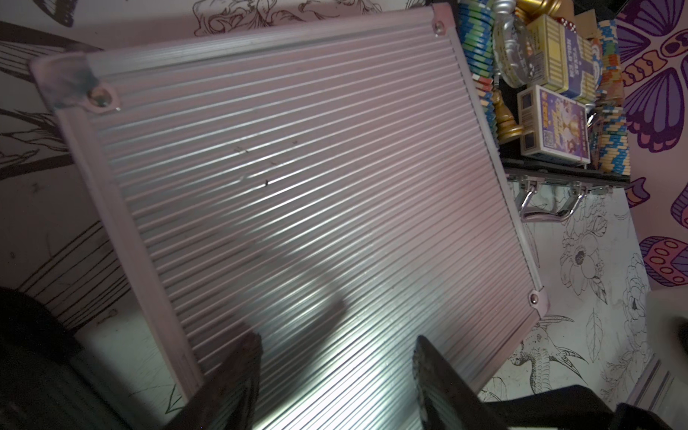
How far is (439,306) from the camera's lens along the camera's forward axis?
0.140m

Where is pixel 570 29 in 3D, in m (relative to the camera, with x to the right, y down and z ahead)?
(0.252, -0.193, 0.279)

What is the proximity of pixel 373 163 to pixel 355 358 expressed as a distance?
0.286ft

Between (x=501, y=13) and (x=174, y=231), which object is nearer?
(x=174, y=231)

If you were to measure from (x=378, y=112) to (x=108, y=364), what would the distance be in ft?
0.597

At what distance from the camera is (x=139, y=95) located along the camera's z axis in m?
0.088

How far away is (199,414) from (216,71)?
0.109 meters

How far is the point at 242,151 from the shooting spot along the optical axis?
0.102 m

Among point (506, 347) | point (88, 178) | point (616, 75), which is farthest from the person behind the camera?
point (616, 75)

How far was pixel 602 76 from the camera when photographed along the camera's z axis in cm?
31.2

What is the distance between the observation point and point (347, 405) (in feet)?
0.364

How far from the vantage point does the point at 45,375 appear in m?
0.093

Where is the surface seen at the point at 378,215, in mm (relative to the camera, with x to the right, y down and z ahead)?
(17, 0, 128)

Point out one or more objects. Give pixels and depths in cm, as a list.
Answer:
- silver case [301, 174]: 11.2 cm

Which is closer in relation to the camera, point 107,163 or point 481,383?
point 107,163

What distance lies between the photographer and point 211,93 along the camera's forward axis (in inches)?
3.87

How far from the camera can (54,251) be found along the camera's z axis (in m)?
0.118

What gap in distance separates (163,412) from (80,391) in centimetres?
4.5
